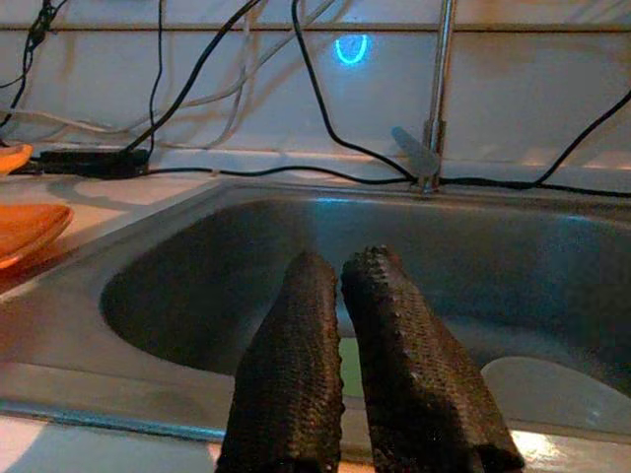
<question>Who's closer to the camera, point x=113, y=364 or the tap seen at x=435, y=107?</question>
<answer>Point x=113, y=364.</answer>
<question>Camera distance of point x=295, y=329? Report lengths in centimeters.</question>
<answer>Approx. 6.7 centimeters.</answer>
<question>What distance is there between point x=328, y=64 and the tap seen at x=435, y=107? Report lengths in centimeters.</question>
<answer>Approx. 15.7 centimeters.</answer>
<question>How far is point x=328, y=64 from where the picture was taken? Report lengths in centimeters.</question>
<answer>Approx. 53.1 centimeters.</answer>
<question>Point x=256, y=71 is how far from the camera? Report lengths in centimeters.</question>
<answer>Approx. 54.8 centimeters.</answer>
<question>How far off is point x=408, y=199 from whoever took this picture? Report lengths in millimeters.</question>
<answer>Approx. 482 millimeters.</answer>
